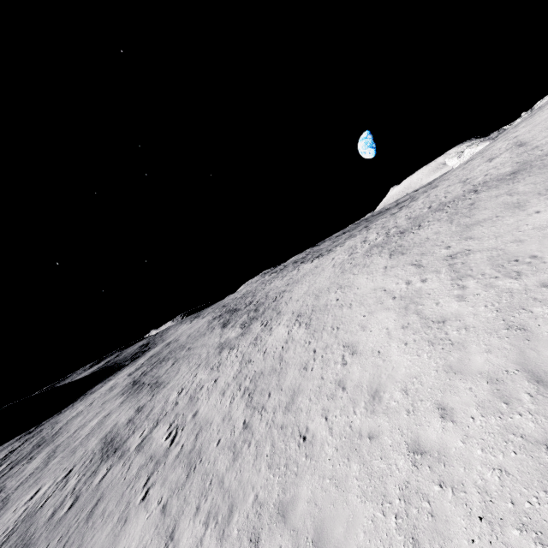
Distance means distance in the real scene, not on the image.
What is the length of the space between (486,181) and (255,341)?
61.2 feet

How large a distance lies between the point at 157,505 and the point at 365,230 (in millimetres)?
36090

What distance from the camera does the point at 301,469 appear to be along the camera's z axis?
8.17m

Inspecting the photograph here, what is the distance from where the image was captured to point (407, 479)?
586 centimetres

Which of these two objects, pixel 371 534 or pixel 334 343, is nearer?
pixel 371 534

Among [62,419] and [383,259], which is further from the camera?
[62,419]

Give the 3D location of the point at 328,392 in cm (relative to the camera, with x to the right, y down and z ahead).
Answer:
(202, 442, 1020)

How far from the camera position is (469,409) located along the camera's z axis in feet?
19.7

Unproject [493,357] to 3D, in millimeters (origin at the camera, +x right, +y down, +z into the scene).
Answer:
(5254, 1997, 6555)

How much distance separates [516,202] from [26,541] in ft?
102

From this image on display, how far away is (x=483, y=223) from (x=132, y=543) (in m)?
19.4

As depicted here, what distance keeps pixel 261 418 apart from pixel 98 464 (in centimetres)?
1603

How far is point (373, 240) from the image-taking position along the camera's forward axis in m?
25.5

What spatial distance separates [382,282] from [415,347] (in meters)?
6.43

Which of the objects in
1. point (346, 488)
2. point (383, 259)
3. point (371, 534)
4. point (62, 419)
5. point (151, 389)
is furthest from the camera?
point (62, 419)

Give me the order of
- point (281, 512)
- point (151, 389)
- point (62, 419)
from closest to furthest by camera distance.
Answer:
point (281, 512)
point (151, 389)
point (62, 419)

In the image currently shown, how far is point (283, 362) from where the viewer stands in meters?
15.2

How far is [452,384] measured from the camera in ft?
22.3

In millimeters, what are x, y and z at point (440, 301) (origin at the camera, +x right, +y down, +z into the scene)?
(5902, 986, 9711)

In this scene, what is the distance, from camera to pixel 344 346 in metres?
12.1

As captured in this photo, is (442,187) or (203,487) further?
(442,187)

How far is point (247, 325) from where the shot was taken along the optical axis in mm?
29531

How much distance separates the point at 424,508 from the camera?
5250 mm
